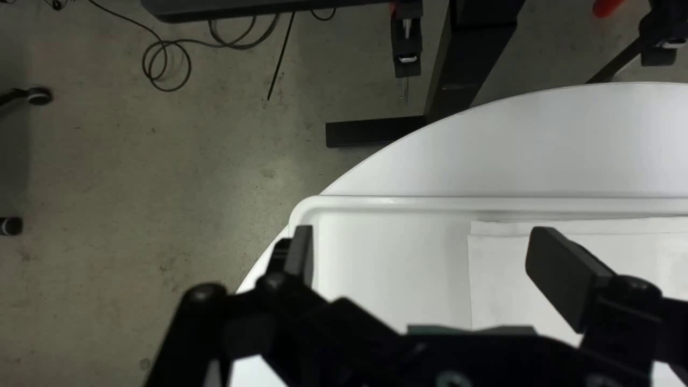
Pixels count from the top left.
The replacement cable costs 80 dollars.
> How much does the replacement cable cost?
80 dollars
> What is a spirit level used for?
It is used to check whether a surface is perfectly horizontal or vertical.
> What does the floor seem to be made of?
Probably concrete
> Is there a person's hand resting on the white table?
No, there isn't.
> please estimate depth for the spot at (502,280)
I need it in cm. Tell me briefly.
Its depth is about 39.5 centimetres.
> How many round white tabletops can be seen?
There is one round white tabletop.
